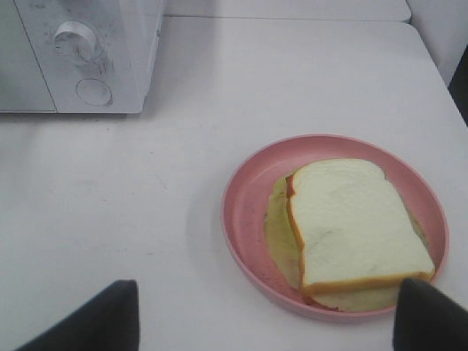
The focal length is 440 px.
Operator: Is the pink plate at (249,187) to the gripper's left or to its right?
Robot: left
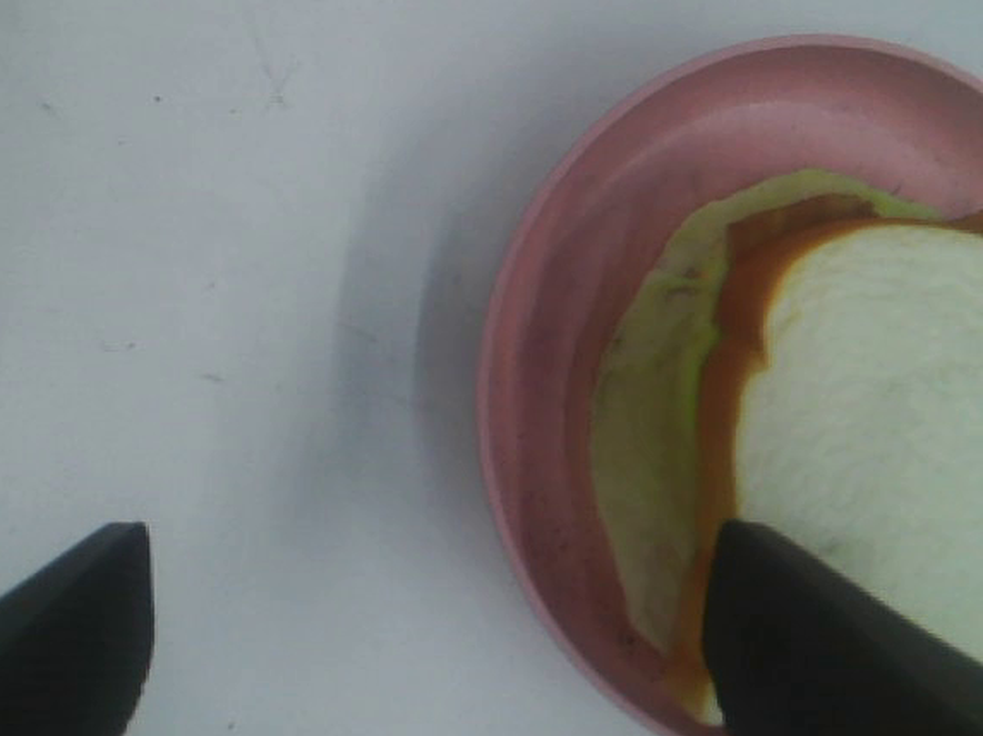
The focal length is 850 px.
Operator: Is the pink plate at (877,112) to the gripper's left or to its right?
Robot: right
